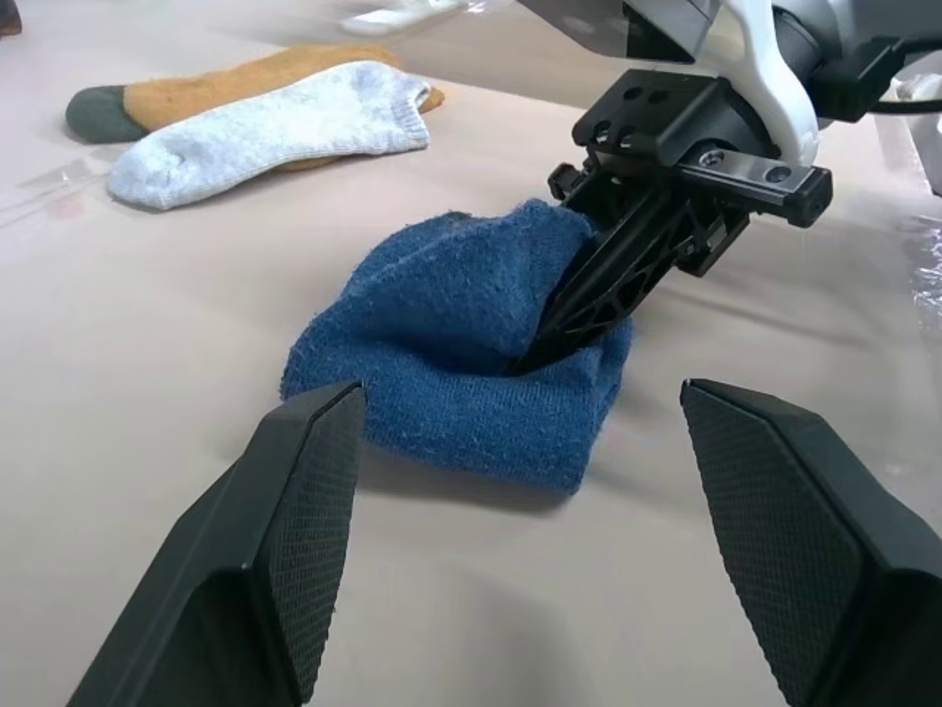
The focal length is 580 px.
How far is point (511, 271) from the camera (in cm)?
15.1
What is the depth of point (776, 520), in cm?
7.3
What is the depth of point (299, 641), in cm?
6.8
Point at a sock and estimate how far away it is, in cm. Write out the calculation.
Pixel: (351, 109)
Edges: (112, 171), (427, 95)
Size in pixels = √((427 - 112)² + (171 - 95)²) = 324 px
Actual size ≈ 17.4 cm
Distance = focal length · actual size / size in pixels = 580 · 17.4 / 324 = 31.1 cm
